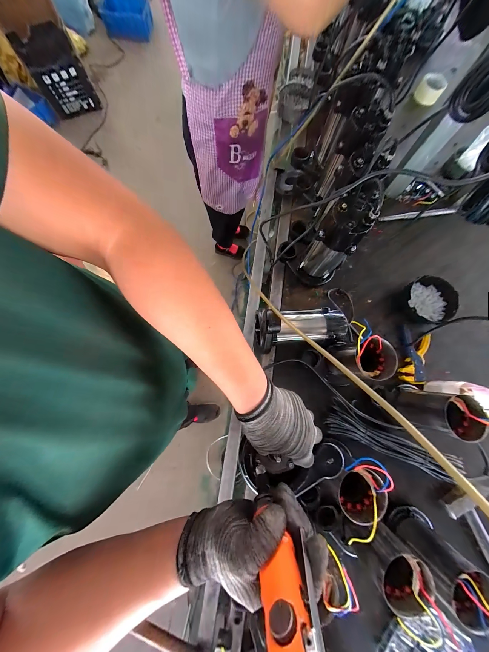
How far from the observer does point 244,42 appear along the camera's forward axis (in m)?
0.523

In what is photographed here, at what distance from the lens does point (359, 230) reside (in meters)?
0.406

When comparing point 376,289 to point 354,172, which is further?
point 376,289

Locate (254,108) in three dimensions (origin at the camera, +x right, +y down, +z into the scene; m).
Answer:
(0.032, -0.679, 0.654)

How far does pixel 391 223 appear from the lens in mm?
702

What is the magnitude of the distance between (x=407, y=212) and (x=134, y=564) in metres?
1.046

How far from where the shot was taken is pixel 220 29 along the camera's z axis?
50.9 centimetres

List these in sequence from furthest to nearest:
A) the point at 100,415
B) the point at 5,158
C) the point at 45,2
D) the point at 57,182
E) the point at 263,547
1. the point at 45,2
2. the point at 100,415
3. the point at 263,547
4. the point at 57,182
5. the point at 5,158

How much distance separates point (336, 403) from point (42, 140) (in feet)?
2.160

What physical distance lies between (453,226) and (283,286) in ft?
1.980

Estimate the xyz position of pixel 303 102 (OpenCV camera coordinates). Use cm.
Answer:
(21.1, -80.2, 75.1)

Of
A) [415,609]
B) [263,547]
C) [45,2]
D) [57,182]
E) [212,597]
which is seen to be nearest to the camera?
[57,182]

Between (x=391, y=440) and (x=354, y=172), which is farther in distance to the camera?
(x=391, y=440)

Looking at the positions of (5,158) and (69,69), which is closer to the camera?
(5,158)

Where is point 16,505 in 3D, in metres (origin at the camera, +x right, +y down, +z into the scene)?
(-0.189, 0.149, 0.174)

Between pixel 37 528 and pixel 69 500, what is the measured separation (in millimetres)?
27

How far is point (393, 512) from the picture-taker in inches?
20.66

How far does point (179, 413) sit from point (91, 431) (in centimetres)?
13.6

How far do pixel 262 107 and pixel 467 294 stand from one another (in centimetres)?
87.5

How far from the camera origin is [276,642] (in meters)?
0.148

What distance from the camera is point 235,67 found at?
61.0cm

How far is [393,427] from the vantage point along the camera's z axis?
0.548 metres

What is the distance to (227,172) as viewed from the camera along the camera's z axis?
0.834 meters
